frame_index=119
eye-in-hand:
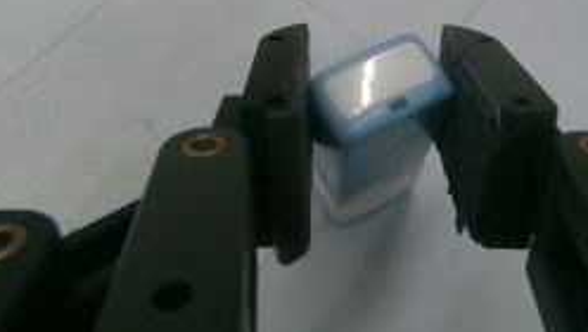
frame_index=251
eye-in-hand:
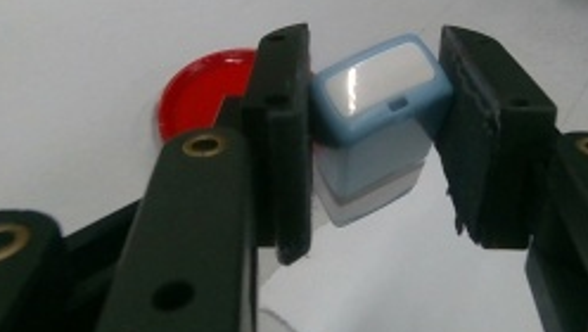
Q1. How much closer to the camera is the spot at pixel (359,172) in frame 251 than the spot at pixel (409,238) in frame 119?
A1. 0.028 m.

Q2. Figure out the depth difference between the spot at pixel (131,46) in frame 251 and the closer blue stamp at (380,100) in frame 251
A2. 0.167 m.

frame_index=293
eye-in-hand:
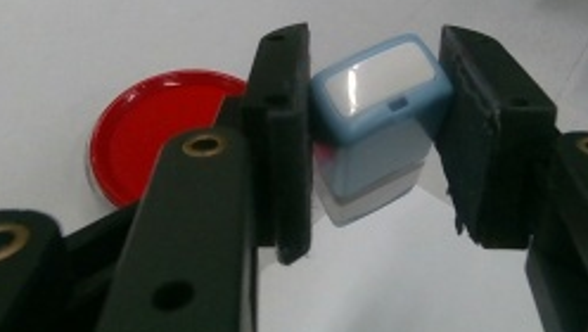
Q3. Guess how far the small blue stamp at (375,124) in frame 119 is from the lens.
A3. 0.095 m.

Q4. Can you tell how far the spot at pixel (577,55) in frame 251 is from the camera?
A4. 0.286 m.

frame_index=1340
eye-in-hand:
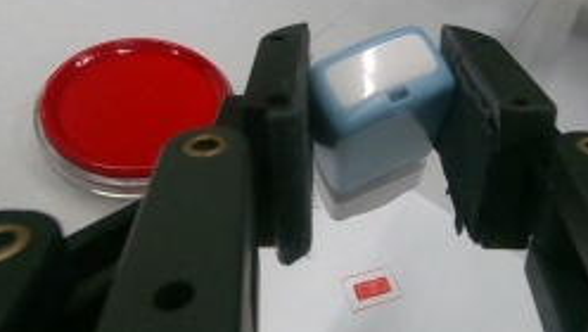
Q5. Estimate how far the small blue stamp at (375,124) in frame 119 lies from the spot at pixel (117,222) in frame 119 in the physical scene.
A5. 0.047 m.

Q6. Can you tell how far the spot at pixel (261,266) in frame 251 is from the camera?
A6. 0.200 m.

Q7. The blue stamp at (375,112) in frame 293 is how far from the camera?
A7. 0.095 m.

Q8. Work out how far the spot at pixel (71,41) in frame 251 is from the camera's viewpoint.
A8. 0.262 m.

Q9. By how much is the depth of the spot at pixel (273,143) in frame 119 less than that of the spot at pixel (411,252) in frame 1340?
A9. 0.133 m.

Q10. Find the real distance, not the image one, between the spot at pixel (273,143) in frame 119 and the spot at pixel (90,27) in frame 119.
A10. 0.103 m.

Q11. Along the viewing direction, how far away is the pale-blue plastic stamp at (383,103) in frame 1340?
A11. 0.091 m.

